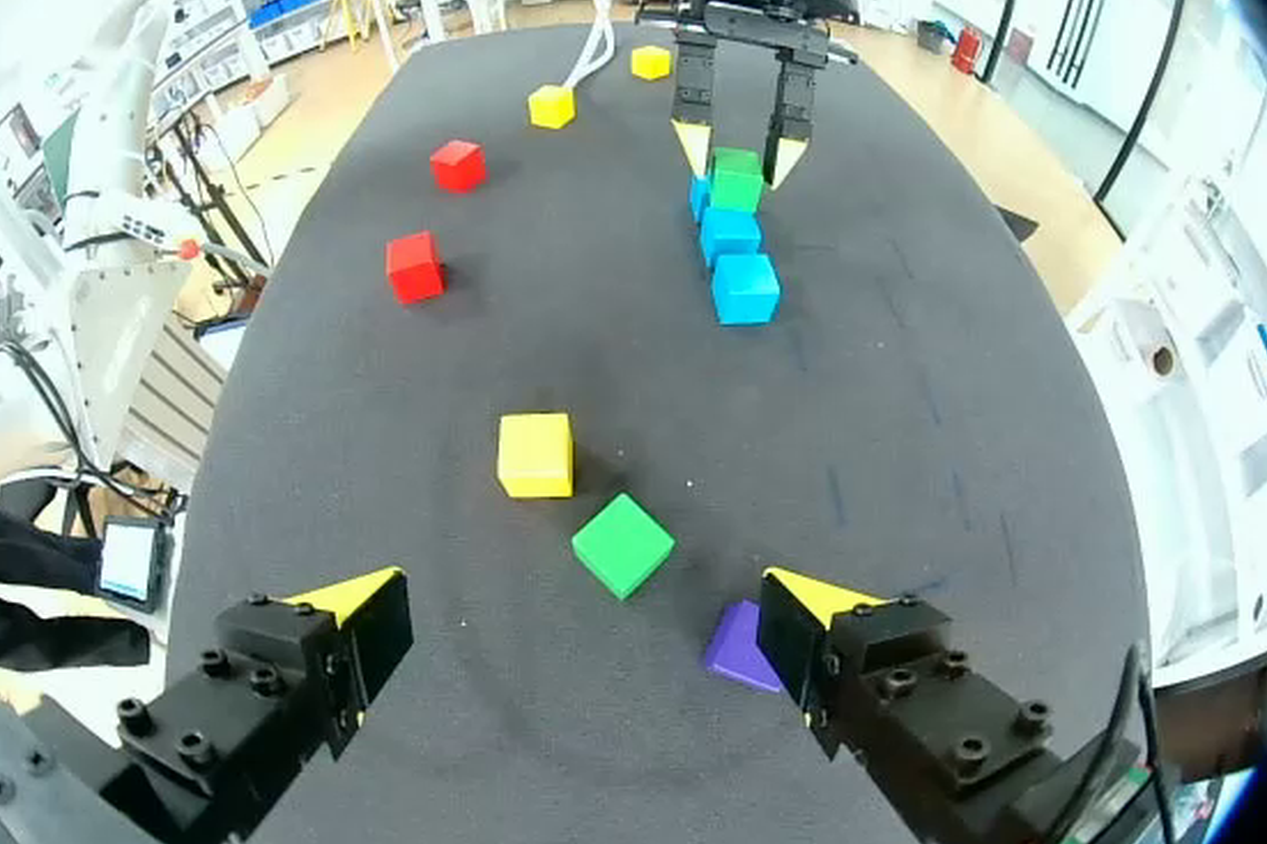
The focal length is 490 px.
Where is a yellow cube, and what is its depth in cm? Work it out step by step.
Location: (532, 440)
Opposite edges: (500, 456), (571, 456)
Size in the image = 571 - 500 = 71 px
True size ≈ 3.1 cm
Depth = focal length · true size / size in the image = 490 · 3.1 / 71 = 21.4 cm
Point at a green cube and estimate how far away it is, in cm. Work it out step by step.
Location: (624, 543)
Opposite edges: (595, 518), (650, 573)
Size in the image = √((650 - 595)² + (573 - 518)²) = 78 px
True size ≈ 3.1 cm
Depth = focal length · true size / size in the image = 490 · 3.1 / 78 = 19.5 cm
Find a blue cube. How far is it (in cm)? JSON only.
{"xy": [748, 286], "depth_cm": 25.1}
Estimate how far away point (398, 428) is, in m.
0.25
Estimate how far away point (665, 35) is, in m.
0.53
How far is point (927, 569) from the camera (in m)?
0.20
